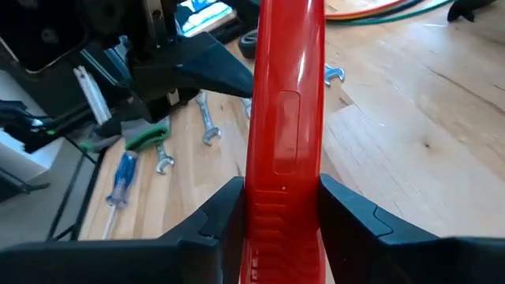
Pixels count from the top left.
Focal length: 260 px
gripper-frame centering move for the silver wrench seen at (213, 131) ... left 7 cm; down 6 cm
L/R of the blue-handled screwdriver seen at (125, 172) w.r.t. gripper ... left
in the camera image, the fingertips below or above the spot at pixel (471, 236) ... above
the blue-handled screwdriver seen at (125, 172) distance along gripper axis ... 24 cm
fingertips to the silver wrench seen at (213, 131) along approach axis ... 26 cm
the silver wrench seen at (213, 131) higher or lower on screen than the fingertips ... higher
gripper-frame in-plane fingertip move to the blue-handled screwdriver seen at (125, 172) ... left 21 cm; down 12 cm
